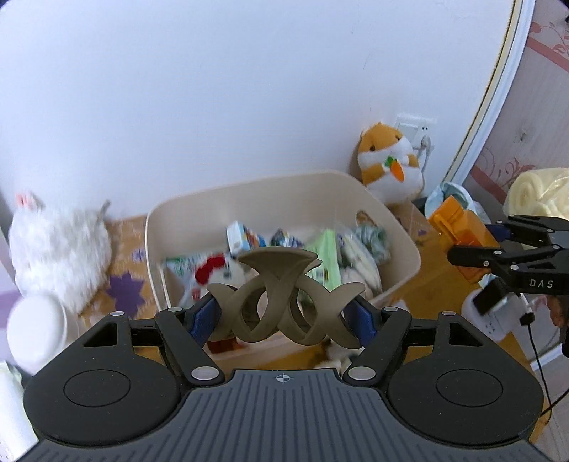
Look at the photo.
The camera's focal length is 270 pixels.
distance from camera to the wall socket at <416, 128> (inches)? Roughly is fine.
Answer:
20 in.
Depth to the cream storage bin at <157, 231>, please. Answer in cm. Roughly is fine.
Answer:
28 cm.
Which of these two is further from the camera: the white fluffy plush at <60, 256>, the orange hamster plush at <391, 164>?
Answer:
The orange hamster plush.
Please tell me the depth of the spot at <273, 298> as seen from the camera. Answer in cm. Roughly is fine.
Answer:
13 cm.
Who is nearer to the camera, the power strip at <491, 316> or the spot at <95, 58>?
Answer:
The spot at <95, 58>.
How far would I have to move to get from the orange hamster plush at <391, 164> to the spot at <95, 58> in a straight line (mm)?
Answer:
513 mm.
